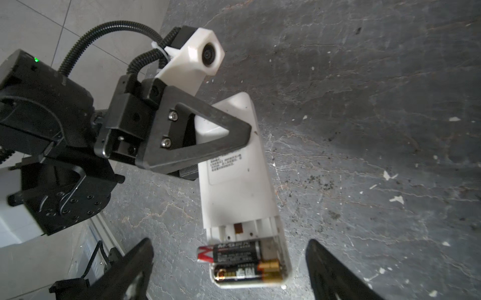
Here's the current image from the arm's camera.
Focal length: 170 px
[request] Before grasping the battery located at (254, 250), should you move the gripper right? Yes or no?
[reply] yes
